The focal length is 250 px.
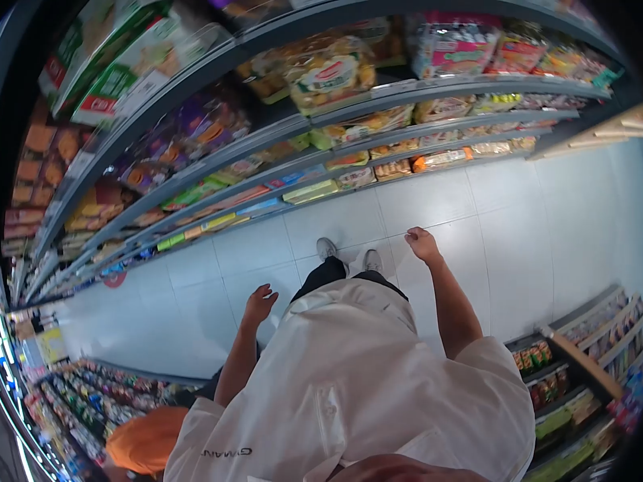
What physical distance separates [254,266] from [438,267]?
1308 mm

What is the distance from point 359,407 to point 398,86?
1.800 ft

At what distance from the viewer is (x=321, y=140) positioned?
0.705 metres

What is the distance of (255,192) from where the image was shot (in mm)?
1067

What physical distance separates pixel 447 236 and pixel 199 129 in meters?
1.414

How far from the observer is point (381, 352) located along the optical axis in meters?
0.281

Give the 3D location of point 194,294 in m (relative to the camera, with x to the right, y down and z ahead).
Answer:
(-1.023, 0.428, 1.788)

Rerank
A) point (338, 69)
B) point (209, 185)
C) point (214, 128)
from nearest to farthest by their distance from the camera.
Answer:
1. point (338, 69)
2. point (214, 128)
3. point (209, 185)

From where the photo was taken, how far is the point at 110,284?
84.73 inches

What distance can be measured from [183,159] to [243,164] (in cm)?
21.3

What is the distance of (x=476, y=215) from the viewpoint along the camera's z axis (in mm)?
1296

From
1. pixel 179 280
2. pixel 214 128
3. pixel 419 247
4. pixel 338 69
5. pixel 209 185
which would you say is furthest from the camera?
pixel 179 280

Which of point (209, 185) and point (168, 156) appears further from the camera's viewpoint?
point (209, 185)

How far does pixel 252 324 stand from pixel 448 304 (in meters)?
0.466

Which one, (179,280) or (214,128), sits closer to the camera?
(214,128)

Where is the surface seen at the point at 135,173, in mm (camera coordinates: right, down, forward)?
(-495, -194, 513)

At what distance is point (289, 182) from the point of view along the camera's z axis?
1.068m

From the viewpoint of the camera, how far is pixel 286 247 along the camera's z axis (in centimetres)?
157.1

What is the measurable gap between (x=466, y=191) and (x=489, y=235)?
0.998ft

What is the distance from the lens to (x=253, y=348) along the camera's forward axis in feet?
1.733

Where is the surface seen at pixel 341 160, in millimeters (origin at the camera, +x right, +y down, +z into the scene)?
(85, -329, 977)

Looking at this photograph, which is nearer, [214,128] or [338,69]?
[338,69]

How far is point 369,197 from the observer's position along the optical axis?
1393 millimetres
